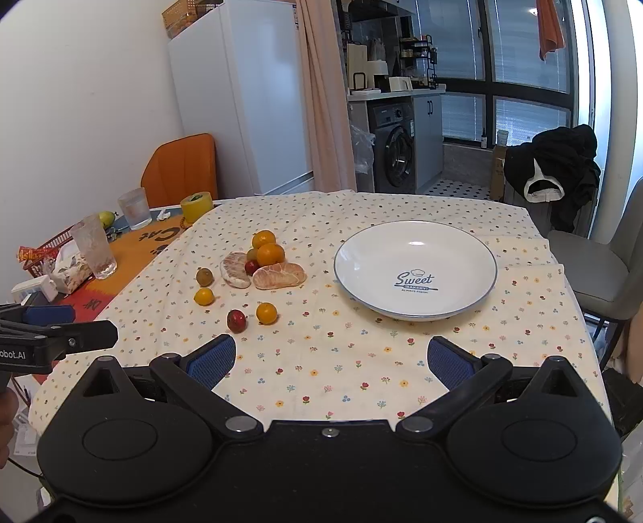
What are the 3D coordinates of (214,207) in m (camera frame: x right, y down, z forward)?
(-0.296, -0.151, 0.718)

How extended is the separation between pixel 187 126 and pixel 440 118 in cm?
216.9

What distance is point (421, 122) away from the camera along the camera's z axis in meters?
2.100

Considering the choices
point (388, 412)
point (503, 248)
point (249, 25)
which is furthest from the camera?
point (249, 25)

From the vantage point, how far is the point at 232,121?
3.436 feet

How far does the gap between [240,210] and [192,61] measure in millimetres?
923

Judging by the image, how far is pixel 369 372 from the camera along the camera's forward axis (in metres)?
0.275

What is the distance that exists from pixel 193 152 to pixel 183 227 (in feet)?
2.286

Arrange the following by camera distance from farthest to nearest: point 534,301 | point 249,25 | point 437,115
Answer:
point 437,115, point 249,25, point 534,301

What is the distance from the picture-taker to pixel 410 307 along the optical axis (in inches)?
13.30

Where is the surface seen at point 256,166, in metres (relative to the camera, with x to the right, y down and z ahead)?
(-0.291, -0.392, 1.113)

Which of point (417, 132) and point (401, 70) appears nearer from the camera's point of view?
point (417, 132)

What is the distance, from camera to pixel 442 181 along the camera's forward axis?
8.707ft

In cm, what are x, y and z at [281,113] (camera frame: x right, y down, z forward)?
(-20.2, -64.0, 113.2)

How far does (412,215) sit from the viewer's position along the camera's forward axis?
54.5 centimetres

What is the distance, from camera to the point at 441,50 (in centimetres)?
214.4

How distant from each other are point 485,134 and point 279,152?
2.145 m

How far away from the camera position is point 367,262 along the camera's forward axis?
1.340ft

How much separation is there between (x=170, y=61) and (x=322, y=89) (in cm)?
78.8

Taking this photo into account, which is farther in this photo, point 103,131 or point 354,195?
point 103,131

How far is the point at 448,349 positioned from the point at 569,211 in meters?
1.219

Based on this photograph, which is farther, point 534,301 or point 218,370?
point 534,301

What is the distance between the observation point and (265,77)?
1.002 metres
